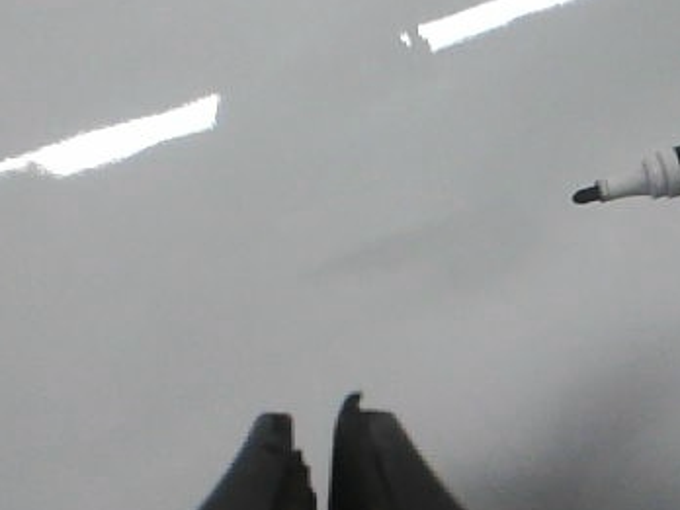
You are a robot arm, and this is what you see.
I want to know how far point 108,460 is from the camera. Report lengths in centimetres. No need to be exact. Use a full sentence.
Looking through the camera, point 108,460 is about 36 cm away.
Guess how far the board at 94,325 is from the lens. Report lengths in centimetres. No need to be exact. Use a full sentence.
The camera sees the board at 94,325 at a depth of 36 cm.
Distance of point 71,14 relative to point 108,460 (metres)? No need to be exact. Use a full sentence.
A string stretched from point 108,460 to point 71,14 would measure 0.17 m.
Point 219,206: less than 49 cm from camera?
Yes.
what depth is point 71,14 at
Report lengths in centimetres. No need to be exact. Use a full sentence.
The camera is separated from point 71,14 by 36 cm.
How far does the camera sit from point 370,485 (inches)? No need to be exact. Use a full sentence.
The distance from the camera to point 370,485 is 4 in.
